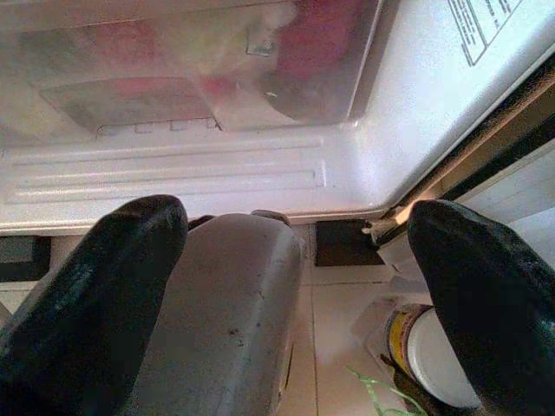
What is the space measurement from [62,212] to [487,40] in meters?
0.456

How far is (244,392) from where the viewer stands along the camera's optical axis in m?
0.096

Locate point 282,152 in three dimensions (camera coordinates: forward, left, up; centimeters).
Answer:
(42.6, -0.6, 6.1)

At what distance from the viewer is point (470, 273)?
0.072 metres

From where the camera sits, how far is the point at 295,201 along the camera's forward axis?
41.4 centimetres

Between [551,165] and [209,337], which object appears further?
[551,165]

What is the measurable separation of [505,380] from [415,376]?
0.290m

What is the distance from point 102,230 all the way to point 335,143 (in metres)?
0.374

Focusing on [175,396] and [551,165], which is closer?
[175,396]

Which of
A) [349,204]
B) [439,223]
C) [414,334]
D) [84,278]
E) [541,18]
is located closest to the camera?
[84,278]

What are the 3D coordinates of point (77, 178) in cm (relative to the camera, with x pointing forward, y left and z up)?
(43.8, 24.9, 3.1)

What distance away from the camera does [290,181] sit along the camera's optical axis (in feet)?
1.374

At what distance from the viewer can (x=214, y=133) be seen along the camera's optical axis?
0.436 m

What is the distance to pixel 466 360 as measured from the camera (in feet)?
0.256

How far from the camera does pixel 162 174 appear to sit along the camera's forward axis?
0.431 meters

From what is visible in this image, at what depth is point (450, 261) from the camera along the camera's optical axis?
0.080 metres

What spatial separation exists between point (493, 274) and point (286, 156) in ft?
1.203

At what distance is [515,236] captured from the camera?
74mm

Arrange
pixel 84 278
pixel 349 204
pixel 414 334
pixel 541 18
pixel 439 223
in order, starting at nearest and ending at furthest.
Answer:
pixel 84 278
pixel 439 223
pixel 541 18
pixel 414 334
pixel 349 204

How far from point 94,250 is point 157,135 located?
405mm

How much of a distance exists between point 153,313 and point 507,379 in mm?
74

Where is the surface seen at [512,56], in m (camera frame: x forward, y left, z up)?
(0.156, -0.104, 0.065)

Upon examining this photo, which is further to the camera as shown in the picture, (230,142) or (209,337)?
(230,142)
